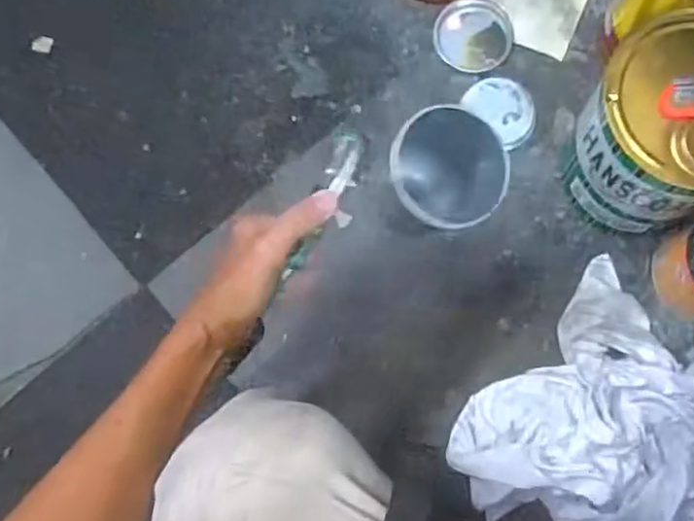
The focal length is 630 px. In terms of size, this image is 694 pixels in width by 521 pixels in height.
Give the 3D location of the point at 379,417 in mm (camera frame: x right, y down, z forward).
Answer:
(38, 174, 704)

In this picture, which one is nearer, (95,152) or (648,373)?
(648,373)

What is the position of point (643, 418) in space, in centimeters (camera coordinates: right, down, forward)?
(29.7, 15.9, 59.6)

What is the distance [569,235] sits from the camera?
0.695 m

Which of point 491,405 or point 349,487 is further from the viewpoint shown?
point 491,405

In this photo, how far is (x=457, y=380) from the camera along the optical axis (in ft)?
2.255

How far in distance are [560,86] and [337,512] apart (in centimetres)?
58.5

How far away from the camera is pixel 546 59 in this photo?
74.3cm

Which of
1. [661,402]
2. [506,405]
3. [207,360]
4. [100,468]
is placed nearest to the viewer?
[100,468]

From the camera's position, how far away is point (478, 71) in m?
0.750

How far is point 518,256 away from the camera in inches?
27.61

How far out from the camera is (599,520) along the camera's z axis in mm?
616

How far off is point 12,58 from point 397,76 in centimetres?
43.5

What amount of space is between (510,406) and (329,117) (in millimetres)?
384

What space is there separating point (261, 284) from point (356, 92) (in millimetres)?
370

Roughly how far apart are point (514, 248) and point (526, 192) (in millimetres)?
70

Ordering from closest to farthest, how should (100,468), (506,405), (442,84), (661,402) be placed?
1. (100,468)
2. (661,402)
3. (506,405)
4. (442,84)

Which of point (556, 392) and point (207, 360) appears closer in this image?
point (207, 360)

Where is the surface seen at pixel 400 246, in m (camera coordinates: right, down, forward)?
(0.063, -0.016, 0.721)

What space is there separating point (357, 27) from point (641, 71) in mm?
369

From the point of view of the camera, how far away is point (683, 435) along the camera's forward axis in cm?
59.1

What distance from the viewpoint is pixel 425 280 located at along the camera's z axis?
0.715 metres

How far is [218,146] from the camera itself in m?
0.767
